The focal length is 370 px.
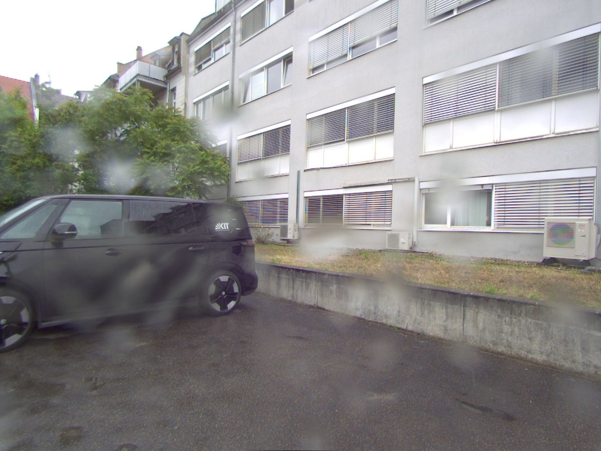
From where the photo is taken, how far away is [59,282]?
456cm

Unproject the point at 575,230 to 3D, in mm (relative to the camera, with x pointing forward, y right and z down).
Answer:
(8069, 5949, 105)

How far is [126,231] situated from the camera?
5.23 m

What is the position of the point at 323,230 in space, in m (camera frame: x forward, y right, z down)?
(14.31, 0.87, 0.20)

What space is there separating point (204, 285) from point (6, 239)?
264 centimetres

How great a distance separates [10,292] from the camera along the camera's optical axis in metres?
4.30

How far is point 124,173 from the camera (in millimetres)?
15944

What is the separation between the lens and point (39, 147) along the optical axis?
48.0 ft

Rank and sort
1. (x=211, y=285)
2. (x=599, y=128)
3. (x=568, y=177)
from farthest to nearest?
(x=568, y=177)
(x=599, y=128)
(x=211, y=285)

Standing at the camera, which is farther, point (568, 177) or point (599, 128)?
point (568, 177)

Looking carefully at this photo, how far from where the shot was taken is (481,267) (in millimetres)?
7174

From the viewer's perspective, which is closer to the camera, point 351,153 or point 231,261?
point 231,261

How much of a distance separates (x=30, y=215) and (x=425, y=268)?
6163 mm

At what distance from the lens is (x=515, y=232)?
9.36 metres

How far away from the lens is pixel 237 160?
19205 millimetres

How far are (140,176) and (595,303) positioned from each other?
17233 millimetres

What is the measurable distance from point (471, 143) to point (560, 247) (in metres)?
3.49

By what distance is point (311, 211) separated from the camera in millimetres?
14911

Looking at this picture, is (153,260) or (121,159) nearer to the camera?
(153,260)

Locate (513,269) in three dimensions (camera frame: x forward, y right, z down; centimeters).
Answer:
(698, 400, 80)

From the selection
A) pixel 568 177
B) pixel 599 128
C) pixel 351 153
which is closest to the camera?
pixel 599 128

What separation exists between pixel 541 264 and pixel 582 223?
122cm

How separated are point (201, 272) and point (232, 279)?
0.56m
